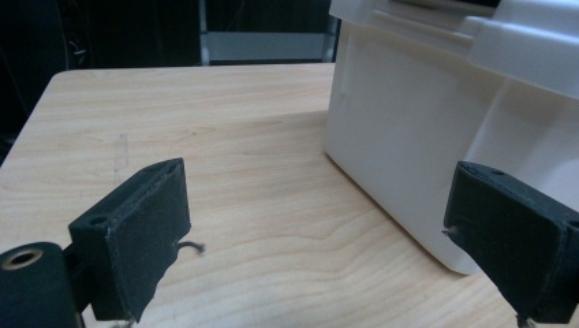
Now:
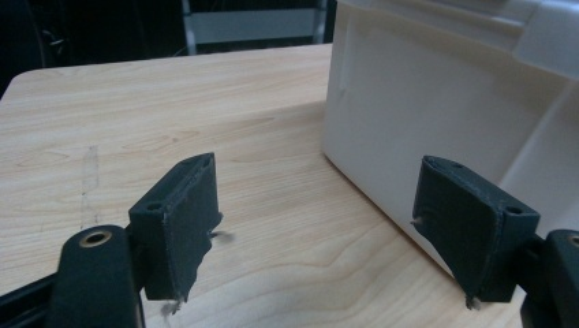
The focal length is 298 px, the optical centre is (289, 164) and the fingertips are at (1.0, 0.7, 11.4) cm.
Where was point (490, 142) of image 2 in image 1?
[455, 133]
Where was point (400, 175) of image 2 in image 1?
[389, 166]
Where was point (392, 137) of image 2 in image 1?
[383, 133]
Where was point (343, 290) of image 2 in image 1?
[335, 257]
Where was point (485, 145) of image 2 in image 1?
[452, 136]
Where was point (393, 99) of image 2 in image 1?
[384, 100]
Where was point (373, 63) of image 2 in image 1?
[368, 70]
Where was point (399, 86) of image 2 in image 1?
[389, 89]
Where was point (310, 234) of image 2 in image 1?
[309, 214]
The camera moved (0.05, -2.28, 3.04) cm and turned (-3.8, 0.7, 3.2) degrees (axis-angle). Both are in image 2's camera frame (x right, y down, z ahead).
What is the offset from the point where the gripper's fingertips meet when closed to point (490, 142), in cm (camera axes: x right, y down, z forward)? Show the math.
In image 1: (455, 133)
Lens distortion: small
Corrected for the turn = (455, 133) rotated by (3.8, -0.7, -3.2) degrees = (449, 104)
Disparity in x = 449 - 490 = -41 px
Pixels from centre = 449 - 289 = 160 px
Depth = (focal length * move right - pixels from centre * move ahead) / disparity = (298 * 0.05 - 160 * 3.04) / (-41) = (14.9 - 486.4) / (-41) = -471.5 / (-41) = 11.5 cm
Right of the camera: about 7.9 cm
Down from the camera: about -0.8 cm
Offset = (right, down, depth) - fingertips = (7.9, -0.8, 11.5) - (1.0, 0.7, 11.4) = (6.9, -1.5, 0.1) cm
If I closed now, would that point be between the fingertips? no
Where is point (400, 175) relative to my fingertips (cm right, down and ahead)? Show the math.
In image 1: (389, 166)
Lens distortion: small
Corrected for the turn = (389, 166) rotated by (3.8, -0.7, -3.2) degrees = (385, 141)
Disparity in y = 141 - 175 = -34 px
Pixels from centre = 141 - 164 = -23 px
Depth = (focal length * move down - pixels from centre * move ahead) / disparity = (298 * (-2.28) - (-23) * 3.04) / (-34) = (-679.44 - (-69.92)) / (-34) = -609.52 / (-34) = 17.9 cm
Right of the camera = (x - centre x) * depth / focal length = (400 - 289) * 17.9 / 298 = 6.7 cm
Down from the camera = (y - centre y) * depth / focal length = (175 - 164) * 17.9 / 298 = 0.7 cm
Offset = (right, down, depth) - fingertips = (6.7, 0.7, 17.9) - (1.0, 0.7, 11.4) = (5.7, 0.0, 6.5) cm
If I closed now, would that point be between the fingertips? no
